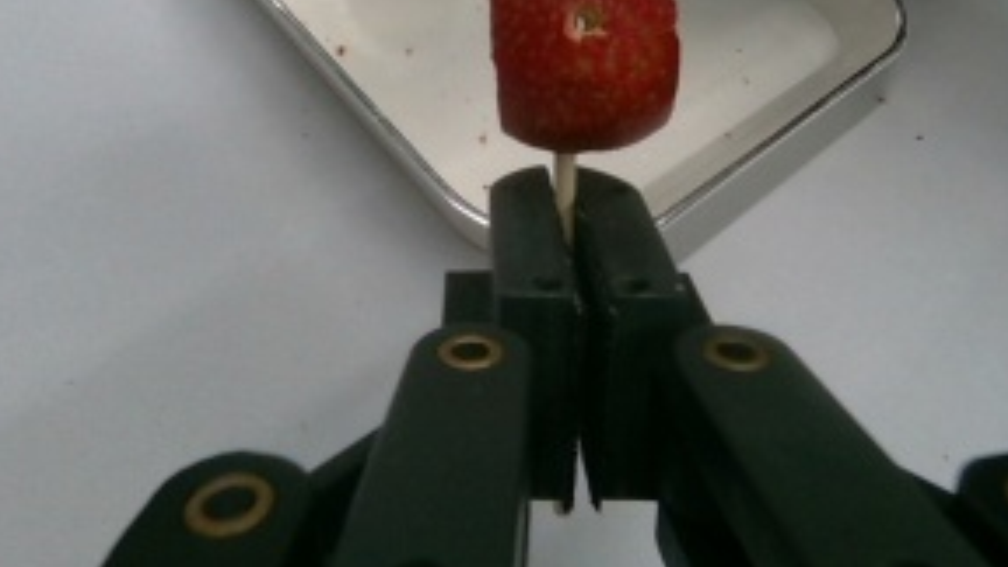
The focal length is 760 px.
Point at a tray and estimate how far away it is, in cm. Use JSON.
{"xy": [792, 8], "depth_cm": 21.7}
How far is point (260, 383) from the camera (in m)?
0.129
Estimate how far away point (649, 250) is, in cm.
8.2
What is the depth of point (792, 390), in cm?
6.3
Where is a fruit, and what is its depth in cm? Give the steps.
Pixel: (586, 43)
Opposite edges: (490, 20), (672, 13)
Span in pixels = √((672 − 490)² + (20 − 13)²) = 182 px
Real span ≈ 2.0 cm
Distance from the camera = focal length × real span ÷ span in pixels = 760 × 2.0 ÷ 182 = 8.4 cm
